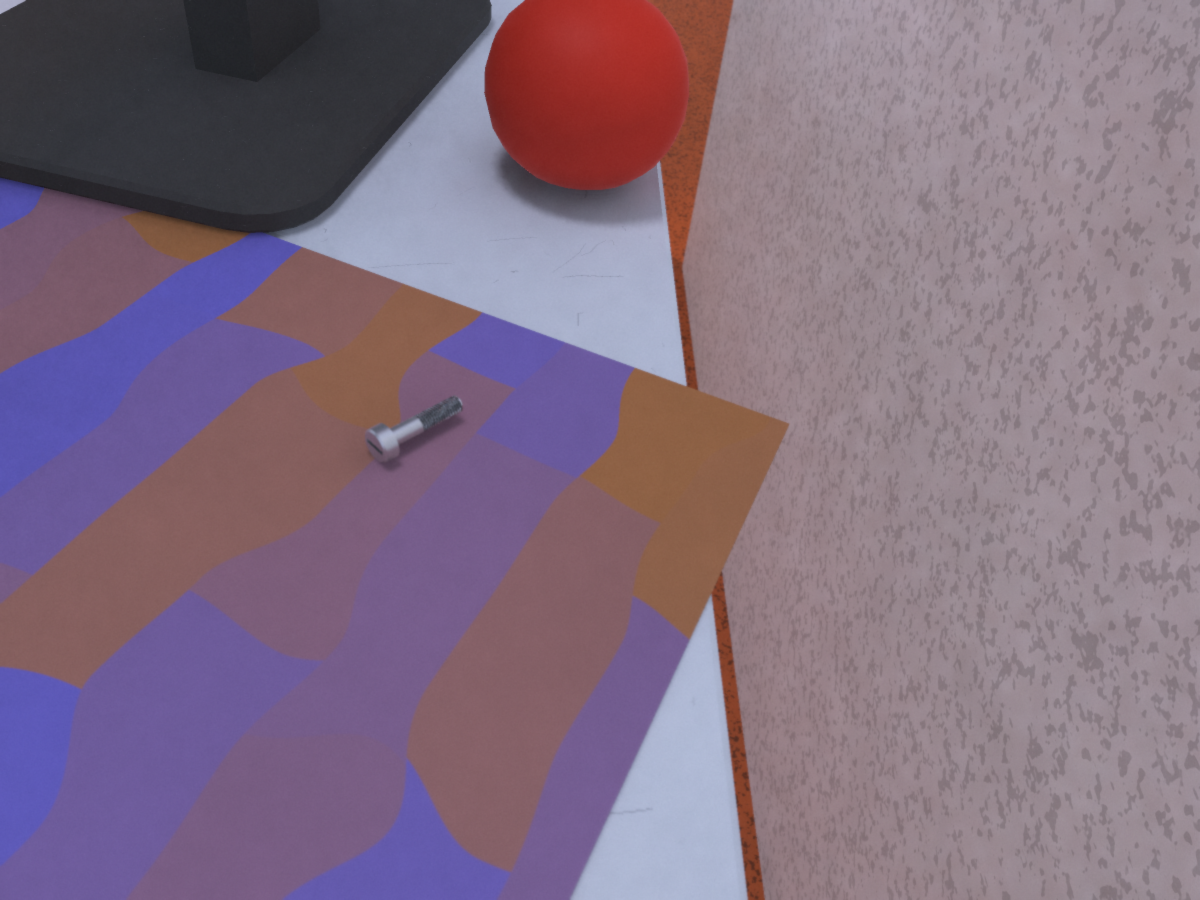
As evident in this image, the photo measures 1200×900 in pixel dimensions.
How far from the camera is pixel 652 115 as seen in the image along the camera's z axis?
0.330 metres

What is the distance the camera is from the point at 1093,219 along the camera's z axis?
19.07 inches

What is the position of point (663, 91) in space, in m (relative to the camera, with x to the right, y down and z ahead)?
(0.021, -0.118, 0.329)

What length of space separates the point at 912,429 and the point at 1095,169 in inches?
9.39

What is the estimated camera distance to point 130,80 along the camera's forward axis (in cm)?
36.7

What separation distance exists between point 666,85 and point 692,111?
6.481 ft

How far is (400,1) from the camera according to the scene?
0.445 metres

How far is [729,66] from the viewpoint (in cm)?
143.8

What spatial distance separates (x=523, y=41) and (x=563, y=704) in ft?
0.712

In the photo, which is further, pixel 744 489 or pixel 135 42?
pixel 135 42

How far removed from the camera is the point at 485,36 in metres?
0.455

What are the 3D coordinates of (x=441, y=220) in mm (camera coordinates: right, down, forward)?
(-54, -78, 343)

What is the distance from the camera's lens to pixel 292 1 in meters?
0.388

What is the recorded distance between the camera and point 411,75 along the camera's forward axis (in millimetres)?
394

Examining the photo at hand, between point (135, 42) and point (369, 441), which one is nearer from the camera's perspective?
point (369, 441)

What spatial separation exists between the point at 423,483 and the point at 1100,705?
35.3 cm

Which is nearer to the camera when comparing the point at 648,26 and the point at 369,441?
the point at 369,441
